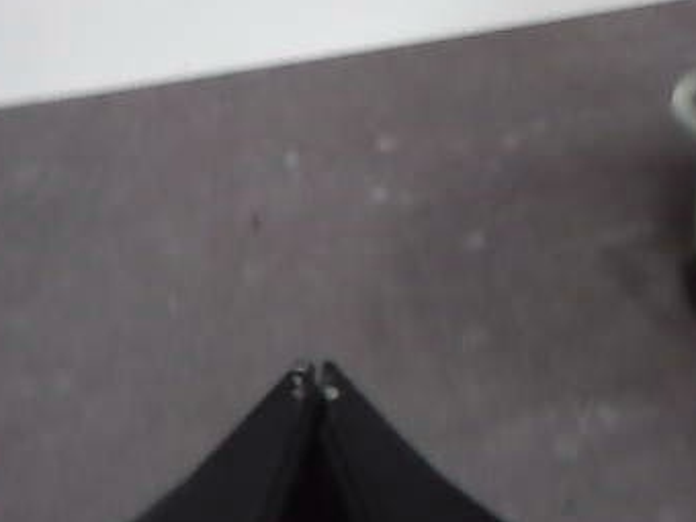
Q1. depth from camera for the surface at (x=535, y=498)
Tell me briefly.
A1. It's roughly 34.6 cm from the lens.

Q2. Of the two, the surface at (x=78, y=414) and the surface at (x=686, y=148), which is closest to the camera? Tell me briefly.
A2. The surface at (x=78, y=414) is the nearer one.

Q3. Is the surface at (x=584, y=146) nearer the camera than the surface at (x=424, y=15), or is it the reverse? Tell me briefly.
A3. The surface at (x=584, y=146) sits closer.

